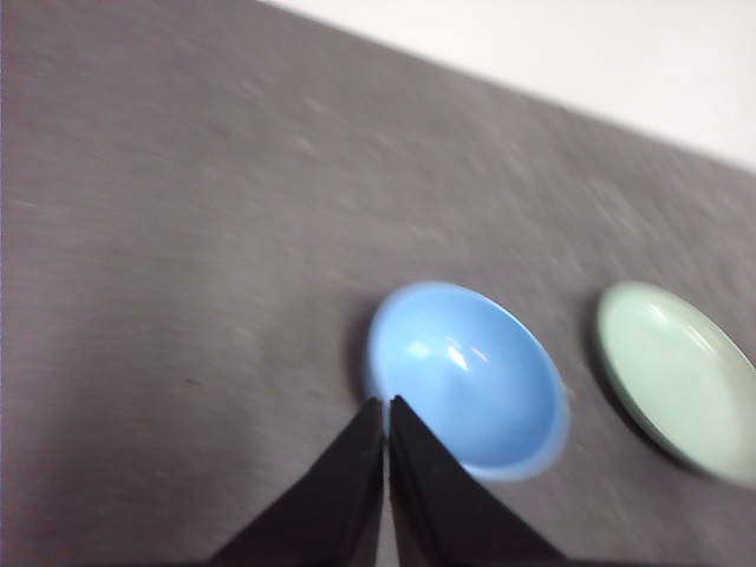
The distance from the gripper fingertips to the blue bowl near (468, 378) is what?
0.273 m

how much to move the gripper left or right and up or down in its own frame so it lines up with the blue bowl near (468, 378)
0.058 m right, 0.128 m down

